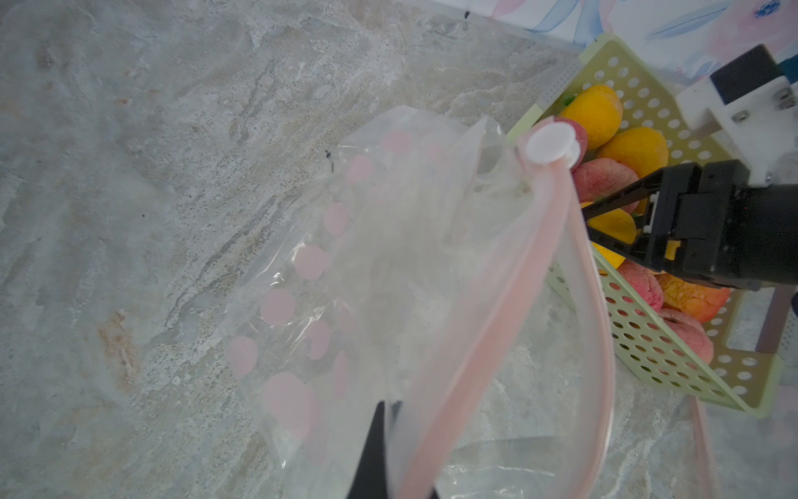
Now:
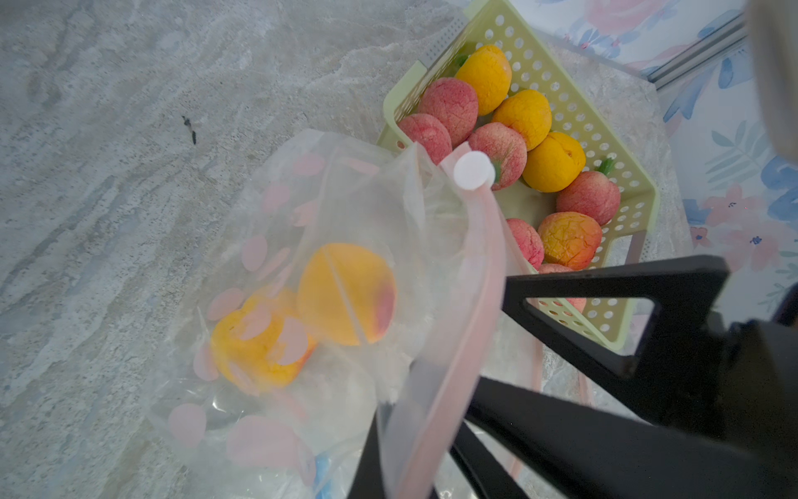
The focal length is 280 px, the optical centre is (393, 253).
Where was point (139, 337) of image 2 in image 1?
[281, 327]
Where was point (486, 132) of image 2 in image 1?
[597, 167]
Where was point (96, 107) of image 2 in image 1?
[269, 143]
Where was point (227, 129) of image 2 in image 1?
[357, 161]
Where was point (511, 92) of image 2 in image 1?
[621, 129]
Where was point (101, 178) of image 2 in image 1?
[267, 197]
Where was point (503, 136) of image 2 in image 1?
[617, 171]
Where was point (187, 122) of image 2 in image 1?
[328, 155]
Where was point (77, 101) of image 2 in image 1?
[258, 139]
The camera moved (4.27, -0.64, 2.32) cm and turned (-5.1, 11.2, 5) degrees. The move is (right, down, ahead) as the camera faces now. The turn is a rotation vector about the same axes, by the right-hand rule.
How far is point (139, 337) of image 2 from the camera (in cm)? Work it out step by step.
In image 1: (281, 327)
Lens distortion: small
With the camera's turn undone = (281, 327) rotated by (5.1, -11.2, -5) degrees = (221, 320)
Disparity in x = 221 - 139 = 82 px
Pixels from centre = 221 - 393 = -172 px
Depth = (focal length × move right - pixels from centre × move ahead) / disparity = (280 × 4.27 - (-172) × 2.32) / 82 = (1195.6 - (-399.04)) / 82 = 1594.64 / 82 = 19.4 cm
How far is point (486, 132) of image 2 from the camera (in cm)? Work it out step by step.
In image 1: (597, 167)
Lens distortion: small
With the camera's turn undone = (597, 167) rotated by (5.1, -11.2, -5) degrees = (519, 136)
Disparity in x = 519 - 486 = 33 px
Pixels from centre = 519 - 393 = 126 px
Depth = (focal length × move right - pixels from centre × move ahead) / disparity = (280 × 4.27 - 126 × 2.32) / 33 = (1195.6 - 292.32) / 33 = 903.28 / 33 = 27.4 cm
